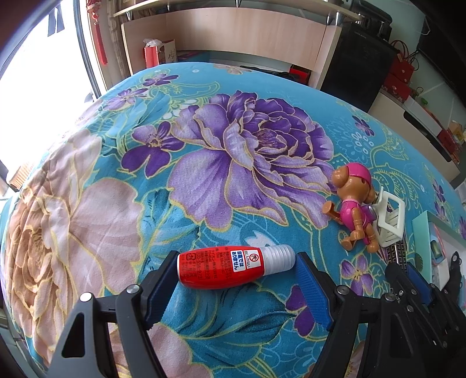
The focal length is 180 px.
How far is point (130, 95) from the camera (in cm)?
21.6
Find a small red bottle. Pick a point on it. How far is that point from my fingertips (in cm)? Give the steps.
Where the fingertips would meet: at (236, 251), depth ≈ 13.1 cm
Small red bottle: at (221, 270), depth ≈ 10.1 cm
Ahead = object depth - fingertip depth = 10.1 - 13.1 = -3.0 cm
Right of the fingertips ≈ -0.9 cm
Down from the fingertips ≈ 0.4 cm
Distance = sqrt(ahead^2 + right^2 + down^2) = sqrt((-3.0)^2 + (-0.9)^2 + 0.4^2) = 3.2 cm
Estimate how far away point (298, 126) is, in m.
0.202
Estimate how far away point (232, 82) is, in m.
0.247
